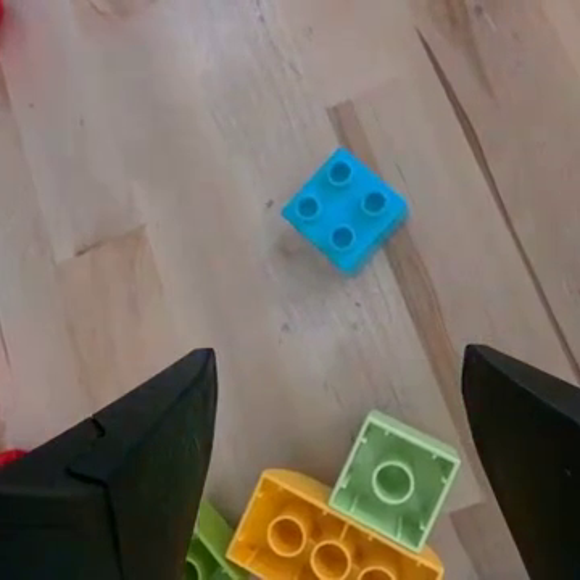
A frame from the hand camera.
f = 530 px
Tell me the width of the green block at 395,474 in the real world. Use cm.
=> 3.2 centimeters
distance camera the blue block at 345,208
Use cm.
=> 18.1 centimeters
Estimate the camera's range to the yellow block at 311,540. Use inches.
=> 6.8 inches
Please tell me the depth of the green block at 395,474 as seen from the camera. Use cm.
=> 16.8 centimeters
